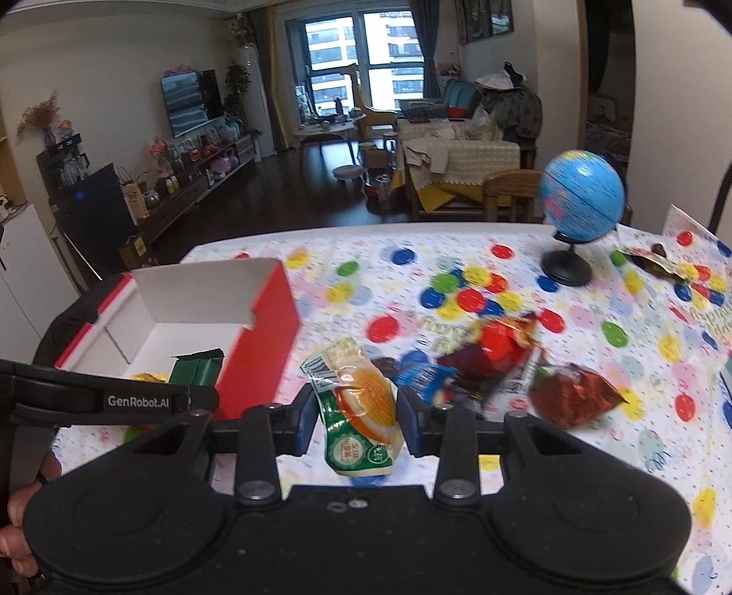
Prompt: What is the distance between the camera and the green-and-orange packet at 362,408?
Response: Maybe 130 millimeters.

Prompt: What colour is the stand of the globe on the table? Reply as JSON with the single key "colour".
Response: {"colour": "black"}

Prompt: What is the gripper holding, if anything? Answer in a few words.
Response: A green-and-orange snack packet

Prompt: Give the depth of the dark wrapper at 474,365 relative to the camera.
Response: About 319 millimeters from the camera.

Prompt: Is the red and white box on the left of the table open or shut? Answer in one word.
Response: Open

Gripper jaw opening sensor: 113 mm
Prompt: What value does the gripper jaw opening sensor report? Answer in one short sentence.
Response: The gripper jaw opening sensor reports 113 mm.

